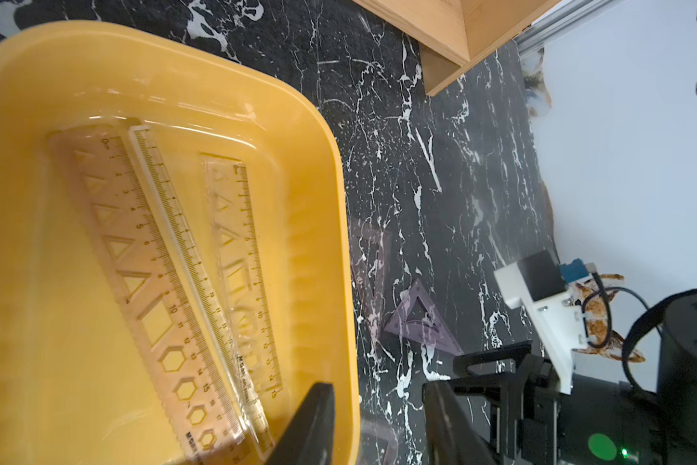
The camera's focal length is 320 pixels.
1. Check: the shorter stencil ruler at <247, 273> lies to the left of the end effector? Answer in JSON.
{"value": true}
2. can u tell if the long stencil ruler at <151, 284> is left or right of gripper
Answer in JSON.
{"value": "left"}
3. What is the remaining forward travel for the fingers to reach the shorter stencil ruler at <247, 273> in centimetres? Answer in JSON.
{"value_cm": 12.0}
